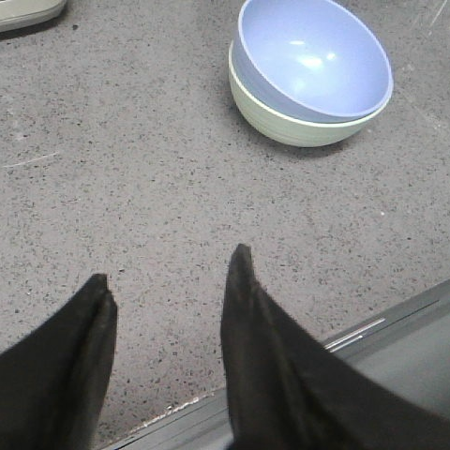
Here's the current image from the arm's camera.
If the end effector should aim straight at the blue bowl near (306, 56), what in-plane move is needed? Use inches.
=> 4.9 right, 2.0 up
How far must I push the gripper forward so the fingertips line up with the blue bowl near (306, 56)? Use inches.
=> 13.9
